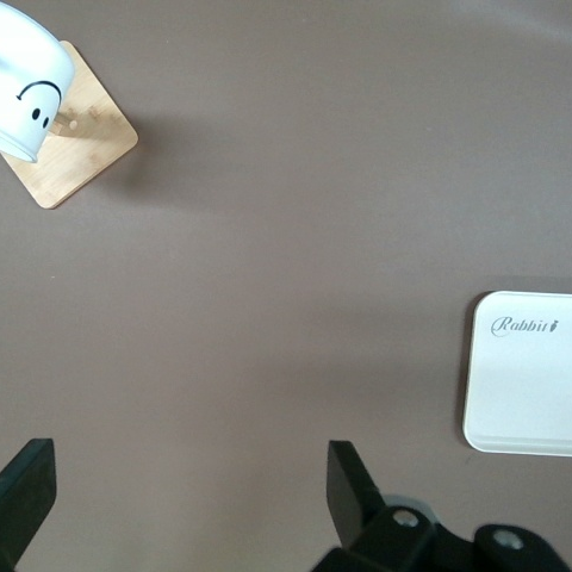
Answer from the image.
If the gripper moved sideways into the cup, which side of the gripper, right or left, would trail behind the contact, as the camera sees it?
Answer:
right
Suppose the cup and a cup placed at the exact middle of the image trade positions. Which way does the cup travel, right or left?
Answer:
right
